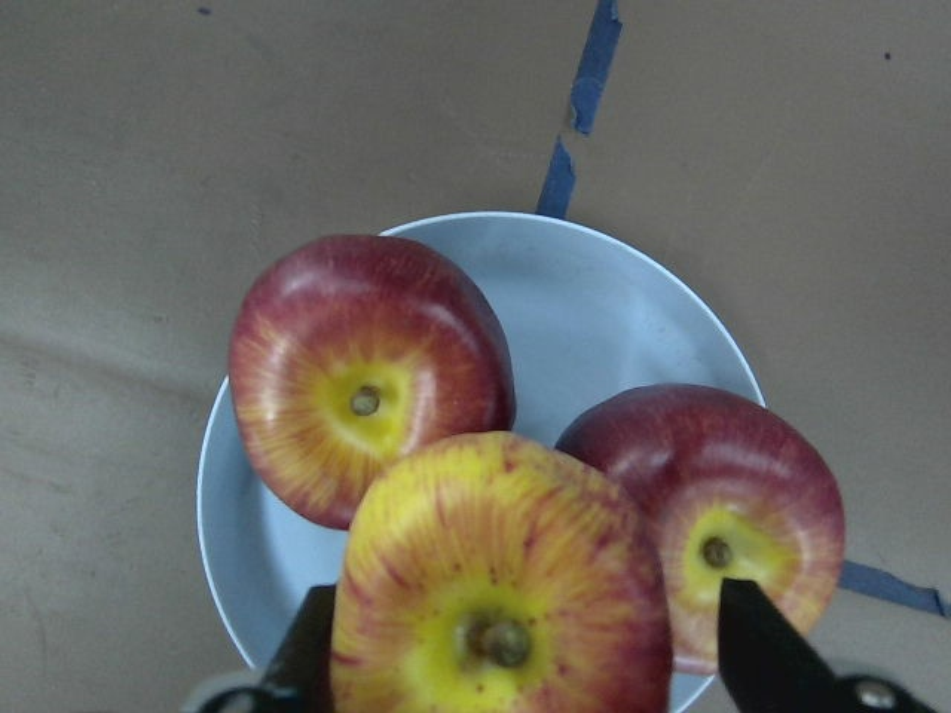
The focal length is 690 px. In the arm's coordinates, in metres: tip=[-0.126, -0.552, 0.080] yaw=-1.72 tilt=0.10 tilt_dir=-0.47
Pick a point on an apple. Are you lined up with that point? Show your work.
Apple: pixel (367, 355)
Where the gripper would land: (531, 609)
Gap right in the image ~ -0.037 m
Gap up in the image ~ 0.059 m
Image right, in the arm's axes = (cos(yaw), sin(yaw)) = (cos(-1.72), sin(-1.72)) = (-0.149, -0.989)
Image up, in the arm's axes = (-sin(yaw), cos(yaw)) = (0.989, -0.149)
Move = gap right * image right + gap up * image up = -0.037 * (-0.149, -0.989) + 0.059 * (0.989, -0.149) = (0.064, 0.028) m
Target = tip + move = (-0.126, -0.552) + (0.064, 0.028) = (-0.062, -0.524) m
Length of the move = sqrt(0.064**2 + 0.028**2) = 0.070 m
Lined up (within 0.02 m)? 0.070 >= 0.02, so no
